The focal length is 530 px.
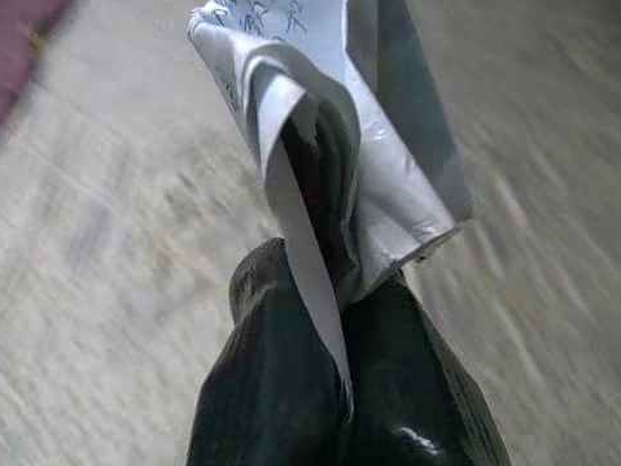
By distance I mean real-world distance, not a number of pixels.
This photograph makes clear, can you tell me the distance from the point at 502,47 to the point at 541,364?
2.101 feet

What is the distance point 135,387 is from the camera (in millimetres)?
437

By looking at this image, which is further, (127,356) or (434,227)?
(127,356)

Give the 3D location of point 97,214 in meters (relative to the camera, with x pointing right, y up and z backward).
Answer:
(-0.240, 0.020, -0.581)

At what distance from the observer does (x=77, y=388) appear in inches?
17.02

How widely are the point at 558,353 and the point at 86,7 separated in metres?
0.954

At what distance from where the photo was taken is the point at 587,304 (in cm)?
53.1

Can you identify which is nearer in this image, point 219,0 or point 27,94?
point 219,0

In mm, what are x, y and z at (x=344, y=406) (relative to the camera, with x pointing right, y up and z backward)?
(4, -20, -61)

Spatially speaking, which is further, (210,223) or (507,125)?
(507,125)

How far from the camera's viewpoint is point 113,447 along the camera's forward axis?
0.401m

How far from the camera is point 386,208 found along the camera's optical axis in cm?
6.5

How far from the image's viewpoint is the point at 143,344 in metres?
0.466

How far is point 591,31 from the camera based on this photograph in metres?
0.988

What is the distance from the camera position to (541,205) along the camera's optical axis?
0.635 metres

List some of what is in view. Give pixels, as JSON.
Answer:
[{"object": "crumpled paper", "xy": [344, 105]}]

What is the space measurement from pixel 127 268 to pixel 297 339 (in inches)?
19.83

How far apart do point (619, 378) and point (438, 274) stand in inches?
6.96
